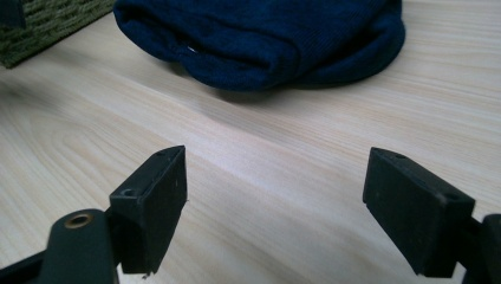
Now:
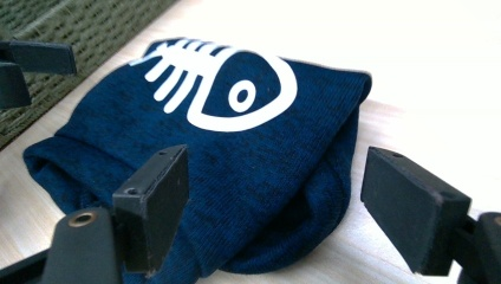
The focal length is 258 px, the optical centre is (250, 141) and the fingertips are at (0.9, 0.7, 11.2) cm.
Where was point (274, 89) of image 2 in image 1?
out of view
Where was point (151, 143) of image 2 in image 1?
[232, 5]
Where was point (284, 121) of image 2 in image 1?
out of view
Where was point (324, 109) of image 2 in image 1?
out of view
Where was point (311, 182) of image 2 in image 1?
[376, 21]
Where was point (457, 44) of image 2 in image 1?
out of view
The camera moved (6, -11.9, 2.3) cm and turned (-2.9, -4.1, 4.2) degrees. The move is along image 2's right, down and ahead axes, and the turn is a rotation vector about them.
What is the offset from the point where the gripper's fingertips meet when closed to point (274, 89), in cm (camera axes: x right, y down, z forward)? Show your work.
Match in image 1: out of view, so can't triangulate
Depth by eye ≈ 15.7 cm
Right of the camera = (x - centre x) × depth / focal length = (274 - 250) × 15.7 / 258 = 1.5 cm
Down from the camera = (y - centre y) × depth / focal length = (89 - 141) × 15.7 / 258 = -3.2 cm
Offset = (right, down, depth) - fingertips = (1.5, -3.2, 15.7) - (0.9, 0.7, 11.2) = (0.6, -3.9, 4.5) cm
Between the fingers? no
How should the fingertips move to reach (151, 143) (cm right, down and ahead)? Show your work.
Match in image 1: (232, 5)
Lens distortion: small
Without the rotation = (232, 5) rotated by (2.9, 4.1, -4.2) degrees = (240, -11)
Disparity in y = -11 - 143 = -154 px
Pixels from centre = -11 - 141 = -152 px
Depth = (focal length × move down - pixels from centre × move ahead) / disparity = (258 × (-11.9) - (-152) × 2.3) / (-154) = (-3070.2 - (-349.6)) / (-154) = -2720.6 / (-154) = 17.7 cm
Right of the camera = (x - centre x) × depth / focal length = (151 - 250) × 17.7 / 258 = -6.8 cm
Down from the camera = (y - centre y) × depth / focal length = (143 - 141) × 17.7 / 258 = 0.1 cm
Offset = (right, down, depth) - fingertips = (-6.8, 0.1, 17.7) - (0.9, 0.7, 11.2) = (-7.7, -0.6, 6.5) cm
Between the fingers? no
